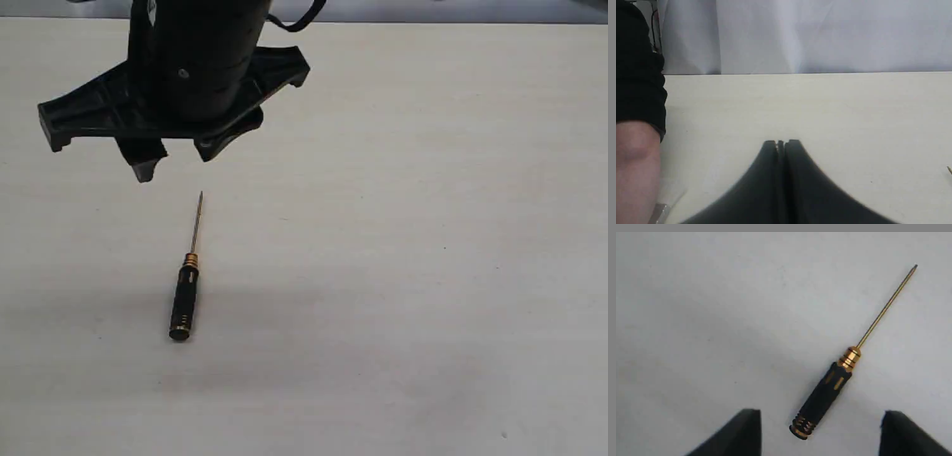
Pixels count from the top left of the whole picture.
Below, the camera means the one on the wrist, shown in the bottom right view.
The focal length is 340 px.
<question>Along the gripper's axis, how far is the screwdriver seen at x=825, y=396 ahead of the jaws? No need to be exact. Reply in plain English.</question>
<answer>In the gripper's forward direction, the gap from the tips to the screwdriver seen at x=825, y=396 measures 141 mm.</answer>
